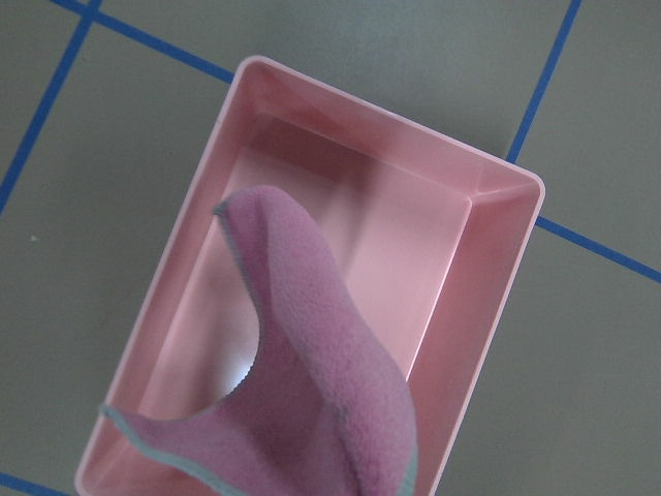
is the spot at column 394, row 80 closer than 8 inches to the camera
Nope.
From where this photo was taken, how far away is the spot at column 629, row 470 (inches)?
18.8 inches.
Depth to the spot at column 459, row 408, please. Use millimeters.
331 millimeters.
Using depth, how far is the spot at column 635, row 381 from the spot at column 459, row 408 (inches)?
10.3 inches.
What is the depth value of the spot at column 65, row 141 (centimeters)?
39.3 centimeters.
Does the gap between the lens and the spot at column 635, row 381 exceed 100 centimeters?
Nope.
